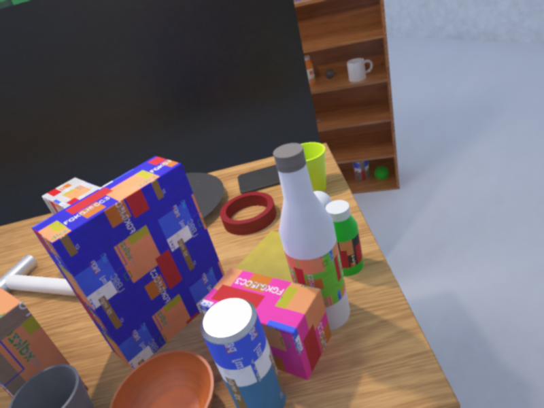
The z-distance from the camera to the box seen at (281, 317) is 448 mm.
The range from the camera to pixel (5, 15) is 930 mm.
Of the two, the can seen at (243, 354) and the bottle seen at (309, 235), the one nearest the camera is the can.
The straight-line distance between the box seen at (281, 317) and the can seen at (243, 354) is 78 mm.
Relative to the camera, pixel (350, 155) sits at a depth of 1997 mm.
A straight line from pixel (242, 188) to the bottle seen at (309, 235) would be 416 mm long.
